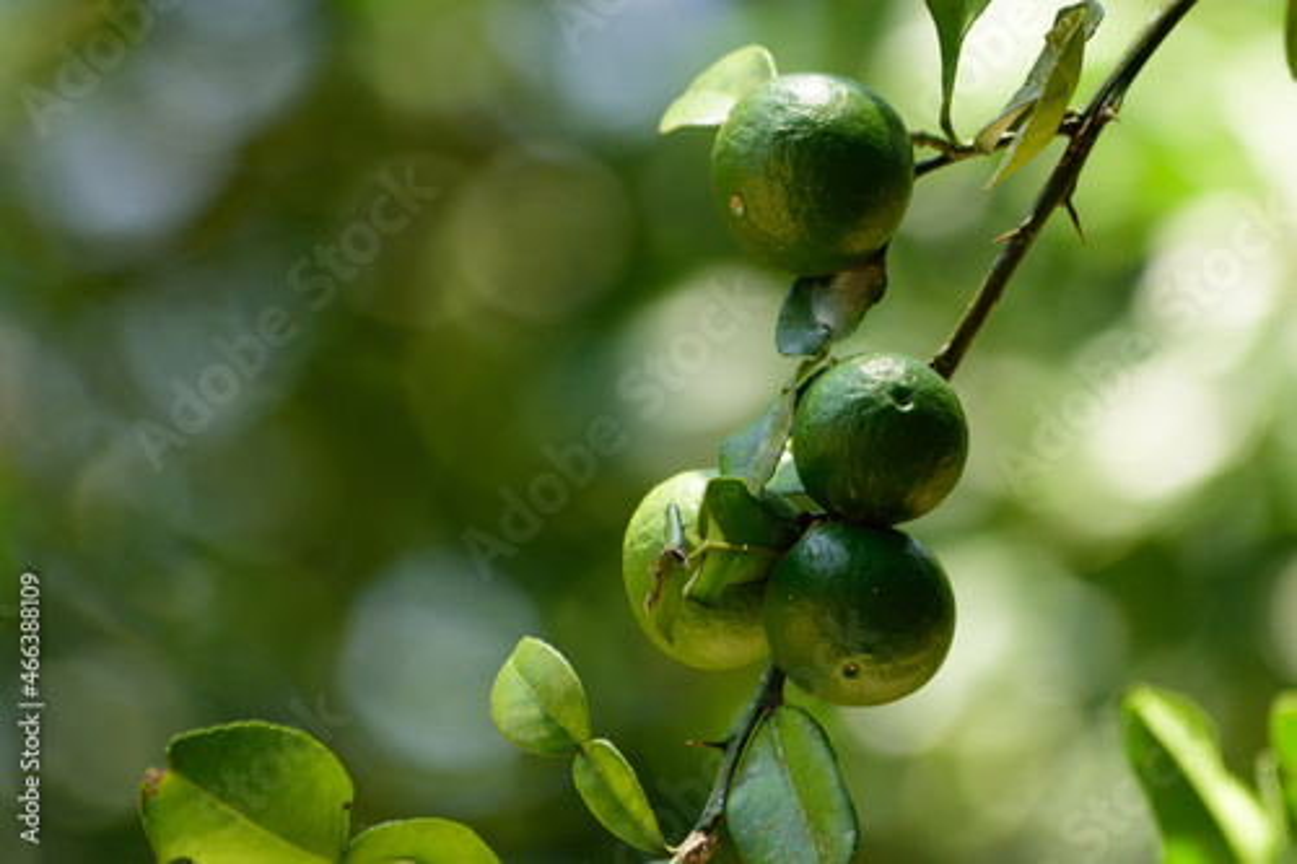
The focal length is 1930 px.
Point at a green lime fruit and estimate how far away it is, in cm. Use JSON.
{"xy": [813, 172], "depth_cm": 41.0}
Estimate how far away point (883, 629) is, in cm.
39.0
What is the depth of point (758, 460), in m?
0.39
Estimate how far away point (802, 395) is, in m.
0.41
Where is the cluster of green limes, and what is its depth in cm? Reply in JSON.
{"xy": [841, 434], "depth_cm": 39.5}
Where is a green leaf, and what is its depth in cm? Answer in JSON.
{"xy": [1191, 784], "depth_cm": 39.0}
